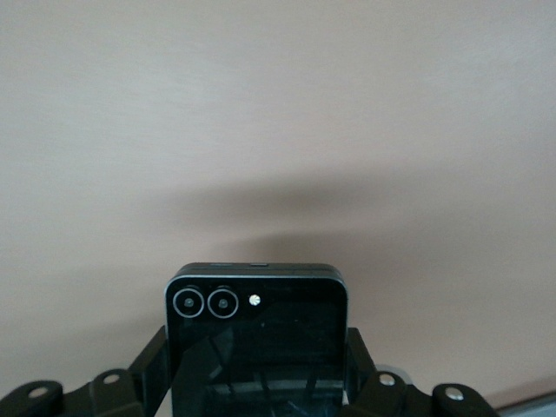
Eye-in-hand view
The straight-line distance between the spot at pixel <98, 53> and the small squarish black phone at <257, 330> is 8.3 inches.
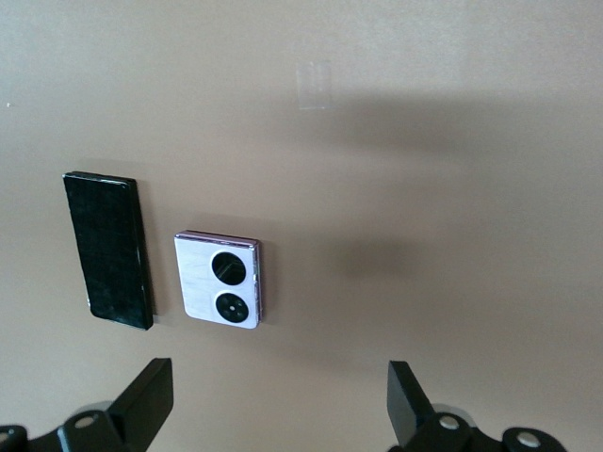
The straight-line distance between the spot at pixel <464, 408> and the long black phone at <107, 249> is 14.0 inches.
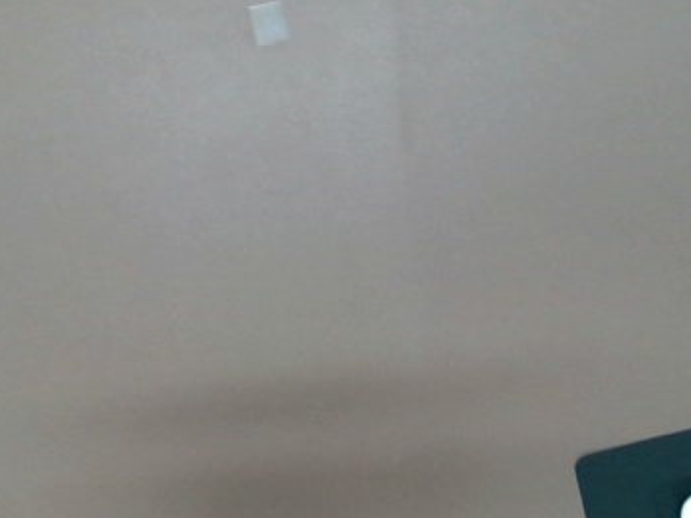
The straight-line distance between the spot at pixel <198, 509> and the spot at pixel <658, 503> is 14.3 inches.
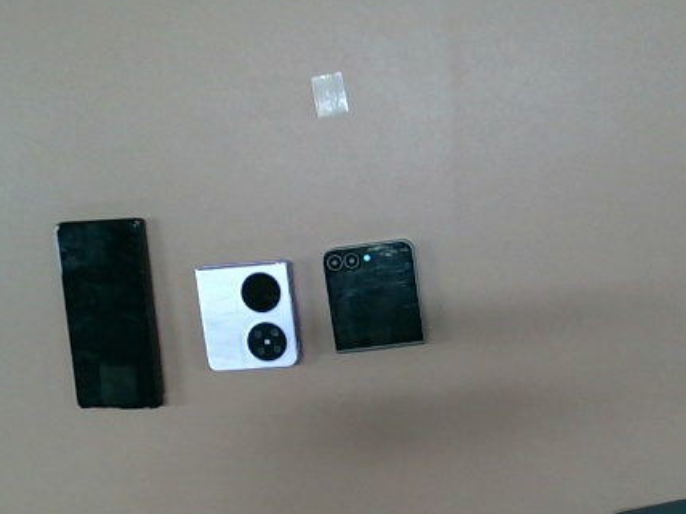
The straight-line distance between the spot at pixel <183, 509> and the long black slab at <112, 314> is 7.1 inches.
